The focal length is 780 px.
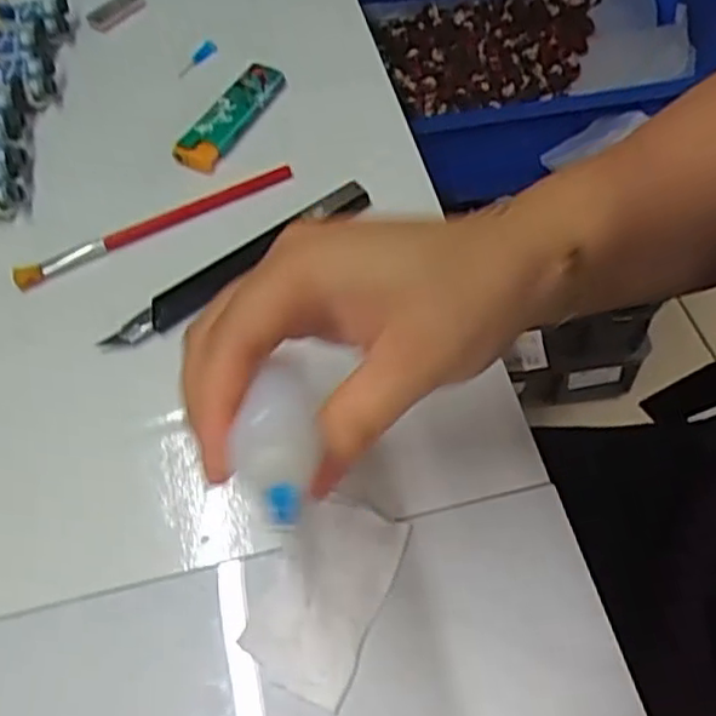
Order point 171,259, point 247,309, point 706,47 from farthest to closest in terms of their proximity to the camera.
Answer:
point 706,47, point 171,259, point 247,309

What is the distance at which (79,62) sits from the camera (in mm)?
452

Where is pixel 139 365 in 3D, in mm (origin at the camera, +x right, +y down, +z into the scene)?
(-98, 3, 353)

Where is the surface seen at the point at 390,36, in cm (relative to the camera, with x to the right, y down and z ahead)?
(4.6, -45.5, 111.4)

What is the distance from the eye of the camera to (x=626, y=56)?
1051 mm

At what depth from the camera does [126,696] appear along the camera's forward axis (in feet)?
0.93

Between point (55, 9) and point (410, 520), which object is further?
point (55, 9)

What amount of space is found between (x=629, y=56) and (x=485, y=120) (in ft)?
1.13

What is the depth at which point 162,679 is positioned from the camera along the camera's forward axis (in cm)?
28.6

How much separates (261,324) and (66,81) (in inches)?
12.23

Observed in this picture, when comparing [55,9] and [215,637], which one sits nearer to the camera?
[215,637]

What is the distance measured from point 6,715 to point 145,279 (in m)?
0.19

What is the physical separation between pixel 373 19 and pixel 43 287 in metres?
0.89

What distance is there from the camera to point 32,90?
0.43 m

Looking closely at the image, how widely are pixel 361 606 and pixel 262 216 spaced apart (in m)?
0.20

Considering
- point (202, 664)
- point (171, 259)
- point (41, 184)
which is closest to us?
point (202, 664)

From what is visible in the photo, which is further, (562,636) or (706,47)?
(706,47)

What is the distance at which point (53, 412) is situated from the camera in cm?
34.8

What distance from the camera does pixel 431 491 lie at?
31.1 centimetres

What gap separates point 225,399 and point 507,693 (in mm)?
156

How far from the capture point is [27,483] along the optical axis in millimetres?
333

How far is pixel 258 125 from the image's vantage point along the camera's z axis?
0.43 meters

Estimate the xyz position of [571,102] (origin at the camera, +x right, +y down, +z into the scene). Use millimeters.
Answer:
(231, -277, 850)
